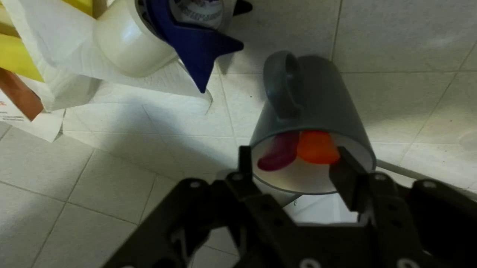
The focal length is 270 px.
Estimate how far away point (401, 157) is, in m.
0.35
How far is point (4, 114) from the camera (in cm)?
34.0
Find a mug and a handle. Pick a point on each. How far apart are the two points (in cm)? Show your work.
Mug: pixel (308, 105), depth ≈ 18.3 cm
Handle: pixel (282, 71), depth ≈ 17.3 cm
Gap across the image ≈ 2.8 cm
Depth gap = 18.3 - 17.3 = 1.0 cm
Distance = √(gap across the image² + depth gap²) = √(2.8² + 1.0²) = 3.0 cm
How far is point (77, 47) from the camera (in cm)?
19.6
